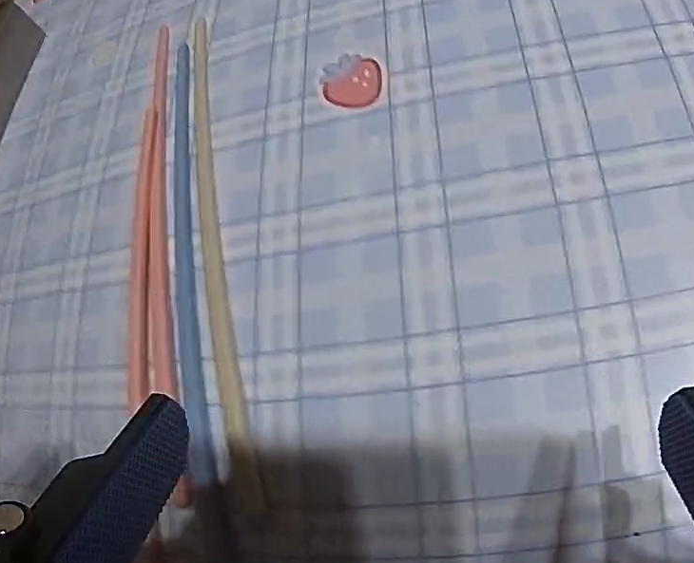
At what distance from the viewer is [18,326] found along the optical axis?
242 millimetres

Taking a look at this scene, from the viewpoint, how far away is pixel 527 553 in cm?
14.2

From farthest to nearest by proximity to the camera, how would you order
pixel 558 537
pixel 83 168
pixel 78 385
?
pixel 83 168, pixel 78 385, pixel 558 537

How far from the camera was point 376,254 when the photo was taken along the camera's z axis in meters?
0.19

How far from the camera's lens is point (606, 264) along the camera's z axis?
160 millimetres

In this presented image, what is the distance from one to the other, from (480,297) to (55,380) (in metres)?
0.17

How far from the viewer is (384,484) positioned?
16.3 cm

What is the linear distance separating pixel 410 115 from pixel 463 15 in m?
0.05

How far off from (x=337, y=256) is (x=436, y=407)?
0.06 metres

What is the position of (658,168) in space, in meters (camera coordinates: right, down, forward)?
(0.097, -0.034, 0.162)

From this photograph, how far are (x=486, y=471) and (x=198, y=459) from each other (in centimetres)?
9.4

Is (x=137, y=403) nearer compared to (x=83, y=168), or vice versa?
(x=137, y=403)

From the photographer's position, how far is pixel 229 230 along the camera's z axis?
0.699ft

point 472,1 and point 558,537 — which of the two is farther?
point 472,1

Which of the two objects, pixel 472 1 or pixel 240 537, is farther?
pixel 472 1

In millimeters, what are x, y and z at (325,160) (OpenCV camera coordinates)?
(-8, -43, 208)

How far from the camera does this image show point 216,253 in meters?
0.21

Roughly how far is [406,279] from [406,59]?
89 millimetres

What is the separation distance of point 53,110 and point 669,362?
0.31 meters

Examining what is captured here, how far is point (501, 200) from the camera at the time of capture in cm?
17.8

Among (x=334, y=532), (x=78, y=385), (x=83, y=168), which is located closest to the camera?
(x=334, y=532)

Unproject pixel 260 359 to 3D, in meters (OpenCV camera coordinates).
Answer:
(-0.029, 0.026, 0.191)

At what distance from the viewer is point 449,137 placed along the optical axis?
0.19 m
